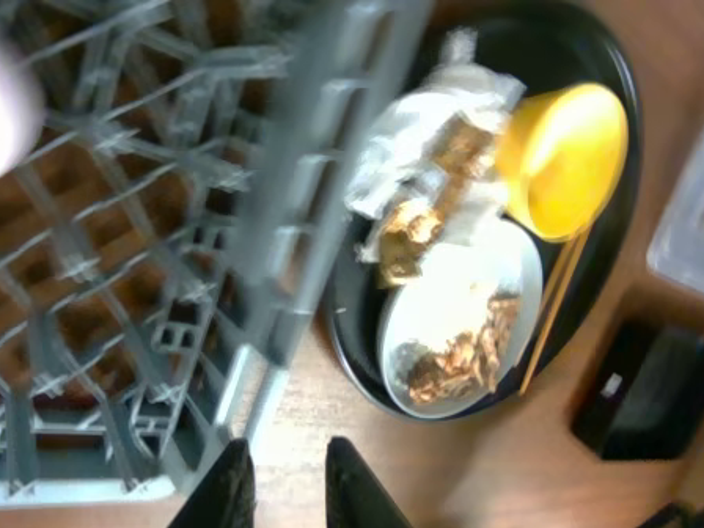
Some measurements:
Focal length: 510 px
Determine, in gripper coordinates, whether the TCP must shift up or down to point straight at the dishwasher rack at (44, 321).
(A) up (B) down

B

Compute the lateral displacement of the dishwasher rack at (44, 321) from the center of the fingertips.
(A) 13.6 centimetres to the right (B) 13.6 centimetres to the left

B

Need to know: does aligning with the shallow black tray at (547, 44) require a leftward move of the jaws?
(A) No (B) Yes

A

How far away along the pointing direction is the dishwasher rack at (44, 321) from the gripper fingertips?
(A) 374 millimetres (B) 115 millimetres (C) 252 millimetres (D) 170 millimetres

D

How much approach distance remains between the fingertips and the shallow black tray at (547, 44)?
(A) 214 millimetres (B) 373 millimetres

B

